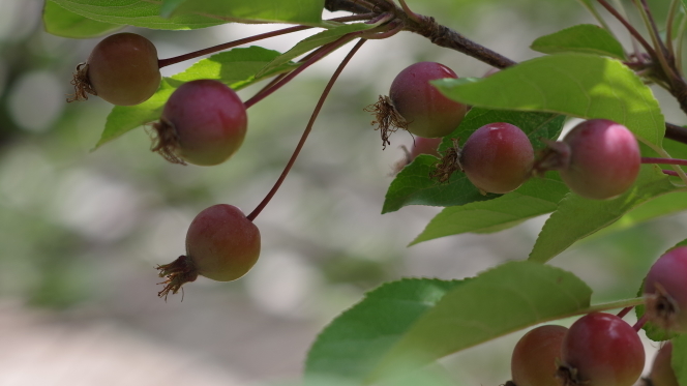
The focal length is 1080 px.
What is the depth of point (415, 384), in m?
0.111
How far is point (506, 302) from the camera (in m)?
0.174
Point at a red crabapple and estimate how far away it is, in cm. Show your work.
Location: (214, 249)
Edge pixels: (160, 292), (251, 221)
Apparent size = √((251 − 160)² + (292 − 221)²) = 115 px
Real size ≈ 2.2 cm
Depth = focal length × real size ÷ apparent size = 1080 × 2.2 ÷ 115 = 20.7 cm
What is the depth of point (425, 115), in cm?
19.8
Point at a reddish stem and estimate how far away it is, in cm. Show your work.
Location: (307, 130)
Edge pixels: (252, 219), (360, 39)
Apparent size = √((360 − 252)² + (219 − 39)²) = 210 px
Real size ≈ 4.1 cm
Depth = focal length × real size ÷ apparent size = 1080 × 4.1 ÷ 210 = 21.1 cm
